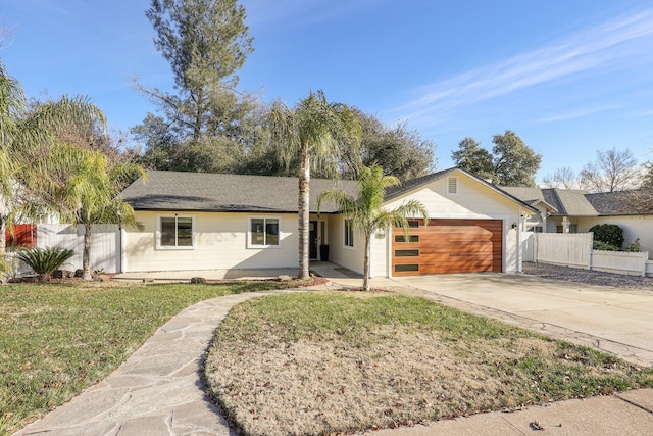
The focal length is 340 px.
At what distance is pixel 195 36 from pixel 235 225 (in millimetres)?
19606

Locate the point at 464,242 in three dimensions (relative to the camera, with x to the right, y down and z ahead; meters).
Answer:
(5.42, 0.96, 13.22)

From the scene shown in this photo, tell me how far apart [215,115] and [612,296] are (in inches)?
1000

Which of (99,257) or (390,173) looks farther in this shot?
(390,173)

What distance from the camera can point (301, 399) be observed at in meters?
3.37

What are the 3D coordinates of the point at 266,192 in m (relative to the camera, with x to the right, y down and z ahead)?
(-2.77, -1.18, 15.63)

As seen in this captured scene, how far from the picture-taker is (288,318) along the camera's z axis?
249 inches

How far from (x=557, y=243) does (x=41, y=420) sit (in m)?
18.7

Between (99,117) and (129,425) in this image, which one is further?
(99,117)

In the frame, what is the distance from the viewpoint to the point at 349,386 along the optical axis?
3654 mm

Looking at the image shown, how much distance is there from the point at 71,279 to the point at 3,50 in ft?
21.1

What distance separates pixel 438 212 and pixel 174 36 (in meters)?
24.8

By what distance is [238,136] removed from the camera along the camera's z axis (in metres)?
26.2

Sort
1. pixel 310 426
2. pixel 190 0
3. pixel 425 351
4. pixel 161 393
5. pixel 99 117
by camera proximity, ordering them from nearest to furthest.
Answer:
1. pixel 310 426
2. pixel 161 393
3. pixel 425 351
4. pixel 99 117
5. pixel 190 0

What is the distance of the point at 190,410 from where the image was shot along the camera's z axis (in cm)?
322

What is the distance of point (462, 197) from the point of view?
42.8 ft

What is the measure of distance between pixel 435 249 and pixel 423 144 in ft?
53.3

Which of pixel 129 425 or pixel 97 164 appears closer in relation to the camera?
pixel 129 425

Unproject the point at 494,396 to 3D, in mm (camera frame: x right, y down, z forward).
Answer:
(1725, 1835, 3469)

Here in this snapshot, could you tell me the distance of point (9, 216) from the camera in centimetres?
949

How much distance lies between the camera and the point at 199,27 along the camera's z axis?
84.9ft

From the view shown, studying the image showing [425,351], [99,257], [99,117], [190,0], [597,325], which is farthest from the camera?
[190,0]

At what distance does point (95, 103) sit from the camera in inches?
375
